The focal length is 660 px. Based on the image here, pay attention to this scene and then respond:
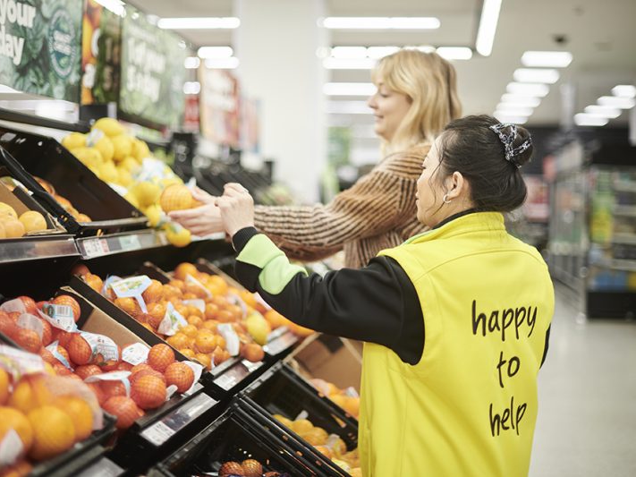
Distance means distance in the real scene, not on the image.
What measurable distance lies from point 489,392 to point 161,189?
1.56 meters

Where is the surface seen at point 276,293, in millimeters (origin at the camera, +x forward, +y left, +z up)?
(1591, 99, -133)

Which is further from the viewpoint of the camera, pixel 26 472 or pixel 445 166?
pixel 445 166

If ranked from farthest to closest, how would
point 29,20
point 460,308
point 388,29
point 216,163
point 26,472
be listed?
point 388,29, point 216,163, point 29,20, point 460,308, point 26,472

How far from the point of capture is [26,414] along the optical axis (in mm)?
1211

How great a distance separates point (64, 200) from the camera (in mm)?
2342

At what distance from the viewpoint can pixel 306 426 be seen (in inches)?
96.0

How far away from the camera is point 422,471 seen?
1584 mm

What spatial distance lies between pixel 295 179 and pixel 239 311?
647cm

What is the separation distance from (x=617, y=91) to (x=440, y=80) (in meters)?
14.4

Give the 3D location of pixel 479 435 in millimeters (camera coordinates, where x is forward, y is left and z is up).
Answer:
(1605, -389, -475)

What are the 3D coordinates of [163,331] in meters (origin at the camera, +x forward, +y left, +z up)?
(2.13, 0.50, -0.30)

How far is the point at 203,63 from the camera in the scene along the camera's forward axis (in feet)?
15.3

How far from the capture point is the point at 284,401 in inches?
103

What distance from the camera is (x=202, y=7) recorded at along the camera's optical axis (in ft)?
34.8

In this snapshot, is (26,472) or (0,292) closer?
(26,472)

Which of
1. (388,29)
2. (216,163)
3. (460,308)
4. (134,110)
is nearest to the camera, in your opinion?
(460,308)

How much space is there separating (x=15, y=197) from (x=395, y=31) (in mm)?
10589

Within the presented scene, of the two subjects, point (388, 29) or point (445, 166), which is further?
point (388, 29)

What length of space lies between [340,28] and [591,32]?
4.42m

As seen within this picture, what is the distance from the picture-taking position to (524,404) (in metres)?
1.72

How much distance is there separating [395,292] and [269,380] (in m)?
1.09

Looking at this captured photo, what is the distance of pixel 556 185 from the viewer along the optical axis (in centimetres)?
1410
